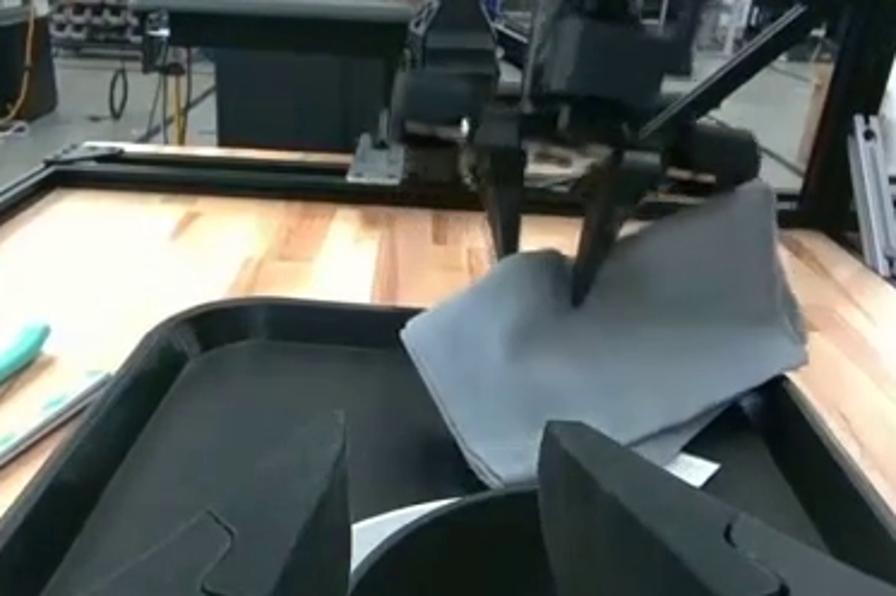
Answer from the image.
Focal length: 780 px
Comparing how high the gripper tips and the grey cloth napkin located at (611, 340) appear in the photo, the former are lower.
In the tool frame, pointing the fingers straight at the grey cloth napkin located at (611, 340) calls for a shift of 11.1 cm to the right and 9.8 cm down.
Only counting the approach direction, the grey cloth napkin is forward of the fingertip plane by 28.0 cm.
